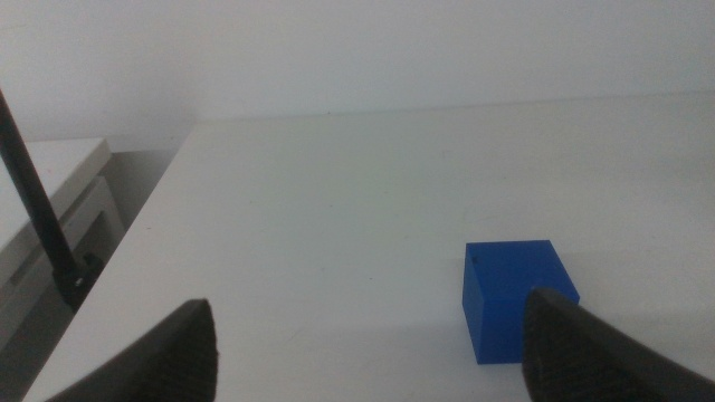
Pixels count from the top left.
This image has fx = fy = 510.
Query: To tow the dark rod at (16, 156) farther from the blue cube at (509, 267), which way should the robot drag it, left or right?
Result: Left
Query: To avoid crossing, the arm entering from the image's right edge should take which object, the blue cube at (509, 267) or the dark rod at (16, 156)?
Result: The blue cube
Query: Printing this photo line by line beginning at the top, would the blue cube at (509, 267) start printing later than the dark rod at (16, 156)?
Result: Yes
